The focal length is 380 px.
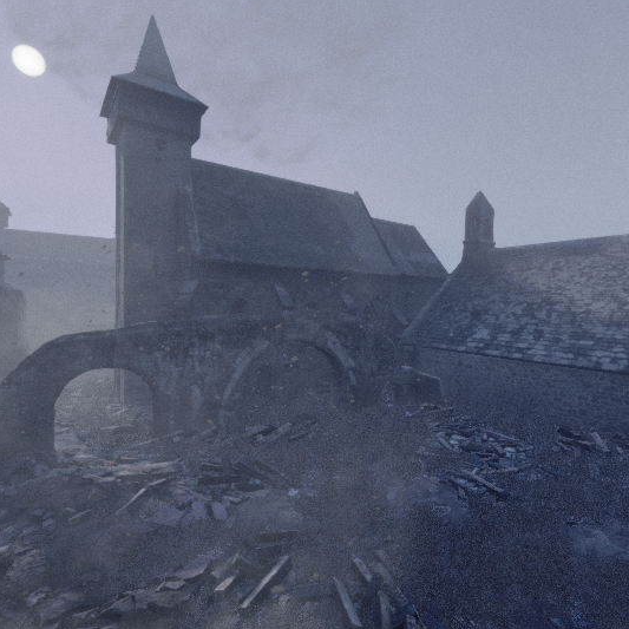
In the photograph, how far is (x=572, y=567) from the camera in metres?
6.96

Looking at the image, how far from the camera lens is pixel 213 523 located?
28.6 feet

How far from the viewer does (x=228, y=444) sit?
1305cm

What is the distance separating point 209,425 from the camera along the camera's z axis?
1452cm

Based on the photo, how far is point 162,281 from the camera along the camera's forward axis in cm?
1949

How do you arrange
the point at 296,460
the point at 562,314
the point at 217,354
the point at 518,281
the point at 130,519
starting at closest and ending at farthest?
the point at 130,519 → the point at 296,460 → the point at 217,354 → the point at 562,314 → the point at 518,281

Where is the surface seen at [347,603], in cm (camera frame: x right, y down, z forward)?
(55, 467, 615)

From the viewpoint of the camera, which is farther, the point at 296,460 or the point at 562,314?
the point at 562,314

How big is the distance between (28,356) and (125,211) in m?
9.10

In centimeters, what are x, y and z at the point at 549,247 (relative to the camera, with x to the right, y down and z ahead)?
(1413, -406, 2179)

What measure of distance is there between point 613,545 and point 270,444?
9.67 m

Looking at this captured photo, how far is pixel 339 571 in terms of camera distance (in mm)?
6881

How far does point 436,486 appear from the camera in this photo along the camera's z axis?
10.4 m

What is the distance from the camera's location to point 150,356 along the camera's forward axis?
13.4m

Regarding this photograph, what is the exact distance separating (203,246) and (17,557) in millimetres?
13671

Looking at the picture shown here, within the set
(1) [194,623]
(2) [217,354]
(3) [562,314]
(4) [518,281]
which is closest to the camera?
(1) [194,623]

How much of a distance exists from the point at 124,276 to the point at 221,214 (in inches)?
223

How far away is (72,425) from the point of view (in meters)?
15.8

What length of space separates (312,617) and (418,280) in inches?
916

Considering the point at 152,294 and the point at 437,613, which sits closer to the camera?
the point at 437,613

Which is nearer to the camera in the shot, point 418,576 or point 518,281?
point 418,576

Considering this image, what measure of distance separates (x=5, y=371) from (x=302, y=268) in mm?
17533

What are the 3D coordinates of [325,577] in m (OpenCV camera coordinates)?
(0.21, 4.76, 6.90)
